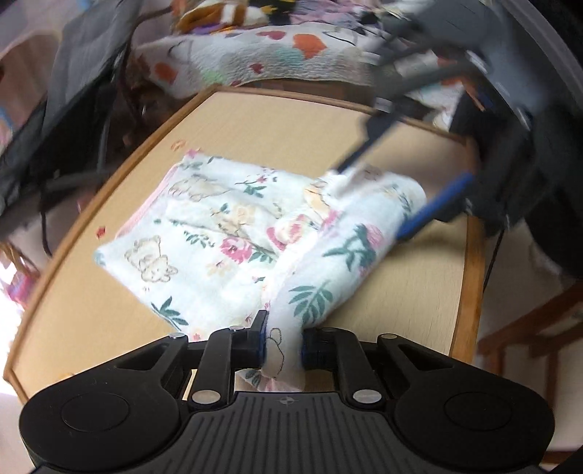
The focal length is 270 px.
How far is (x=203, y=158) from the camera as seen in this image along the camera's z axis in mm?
241

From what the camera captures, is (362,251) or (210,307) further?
(210,307)

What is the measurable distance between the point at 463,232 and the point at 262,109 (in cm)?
26.6

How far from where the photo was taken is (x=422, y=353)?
0.085 m

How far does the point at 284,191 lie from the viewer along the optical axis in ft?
0.672

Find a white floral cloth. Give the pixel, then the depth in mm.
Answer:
[226,233], 187 mm

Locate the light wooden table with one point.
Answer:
(292, 123)

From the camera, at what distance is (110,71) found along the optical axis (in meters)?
0.476

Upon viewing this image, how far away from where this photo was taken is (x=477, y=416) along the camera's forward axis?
42mm

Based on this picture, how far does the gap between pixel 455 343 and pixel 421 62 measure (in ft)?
0.572

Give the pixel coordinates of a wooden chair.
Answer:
[528, 328]

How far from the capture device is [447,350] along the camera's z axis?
0.496 ft

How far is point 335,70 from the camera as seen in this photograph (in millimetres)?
713

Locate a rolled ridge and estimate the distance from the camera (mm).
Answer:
[349,255], 137 mm

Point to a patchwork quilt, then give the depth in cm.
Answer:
(255, 54), 71.4 cm

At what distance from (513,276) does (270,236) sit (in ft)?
3.122

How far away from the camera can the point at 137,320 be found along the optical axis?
0.182 m

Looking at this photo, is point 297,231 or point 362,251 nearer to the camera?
point 362,251

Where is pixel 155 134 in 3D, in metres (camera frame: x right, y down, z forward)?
(-0.170, -0.149, 0.297)

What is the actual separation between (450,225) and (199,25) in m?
1.177

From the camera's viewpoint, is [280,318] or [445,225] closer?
[280,318]

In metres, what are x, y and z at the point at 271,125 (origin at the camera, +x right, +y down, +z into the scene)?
(-0.019, -0.142, 0.287)
